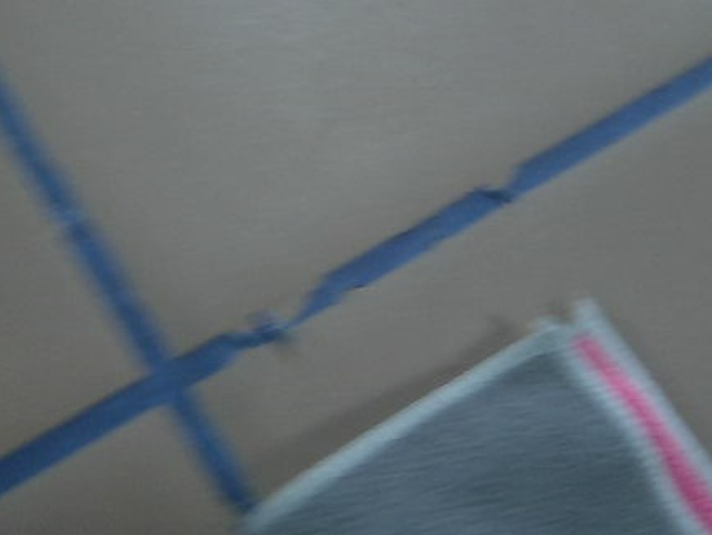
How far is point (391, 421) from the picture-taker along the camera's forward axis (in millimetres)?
246

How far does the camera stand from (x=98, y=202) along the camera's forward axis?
0.260 metres

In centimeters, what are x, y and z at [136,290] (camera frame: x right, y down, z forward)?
(-7.1, 0.8, 25.3)

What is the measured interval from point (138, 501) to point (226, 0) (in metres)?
0.175

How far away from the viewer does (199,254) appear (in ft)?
0.846

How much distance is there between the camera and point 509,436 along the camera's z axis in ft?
0.811

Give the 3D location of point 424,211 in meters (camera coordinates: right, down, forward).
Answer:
(0.024, -0.020, 0.267)

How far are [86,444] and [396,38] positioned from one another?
17.5 cm

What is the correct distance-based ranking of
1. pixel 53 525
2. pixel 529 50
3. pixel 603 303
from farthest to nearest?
pixel 529 50
pixel 603 303
pixel 53 525

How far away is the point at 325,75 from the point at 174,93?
0.053 meters

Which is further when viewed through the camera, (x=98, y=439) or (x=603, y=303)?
(x=603, y=303)

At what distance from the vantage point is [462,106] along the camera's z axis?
27.8 cm

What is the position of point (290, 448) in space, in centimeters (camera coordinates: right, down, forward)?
(-2.0, 5.7, 24.3)

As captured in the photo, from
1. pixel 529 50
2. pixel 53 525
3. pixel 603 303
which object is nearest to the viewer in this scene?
pixel 53 525

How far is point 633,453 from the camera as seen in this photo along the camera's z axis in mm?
250

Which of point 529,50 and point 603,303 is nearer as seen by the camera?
point 603,303

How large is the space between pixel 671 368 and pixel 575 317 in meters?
0.037

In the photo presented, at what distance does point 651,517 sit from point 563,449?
0.035 meters

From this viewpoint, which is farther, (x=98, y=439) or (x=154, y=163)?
(x=154, y=163)

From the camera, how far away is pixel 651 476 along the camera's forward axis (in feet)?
0.816

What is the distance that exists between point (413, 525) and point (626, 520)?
0.227 ft

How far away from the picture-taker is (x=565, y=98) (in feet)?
0.923

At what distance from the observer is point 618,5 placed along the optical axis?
0.293 meters
